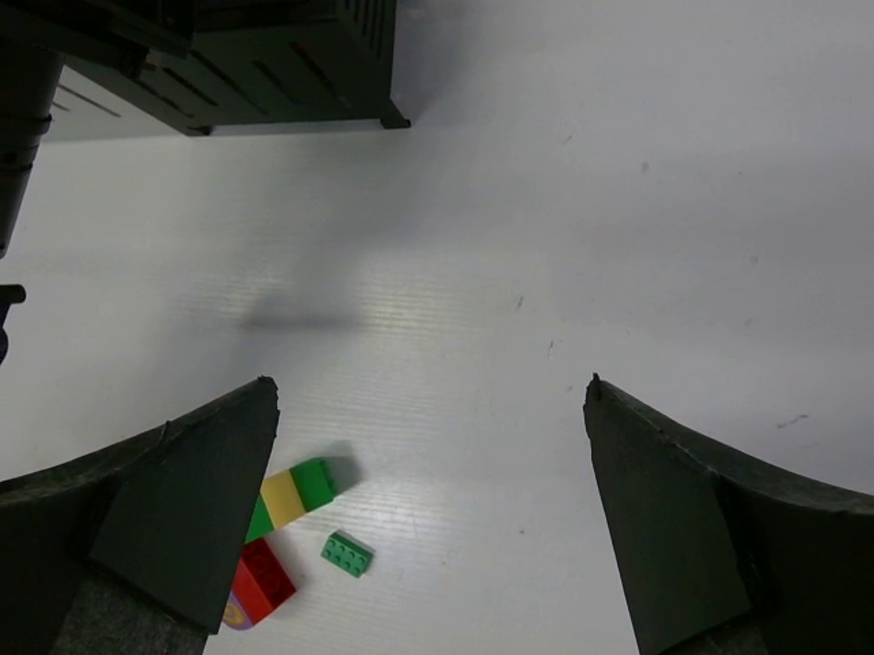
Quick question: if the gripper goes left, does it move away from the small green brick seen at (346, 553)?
no
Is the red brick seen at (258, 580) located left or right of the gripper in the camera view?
left
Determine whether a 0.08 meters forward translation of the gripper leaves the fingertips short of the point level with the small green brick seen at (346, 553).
no
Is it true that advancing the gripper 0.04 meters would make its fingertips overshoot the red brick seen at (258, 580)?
yes
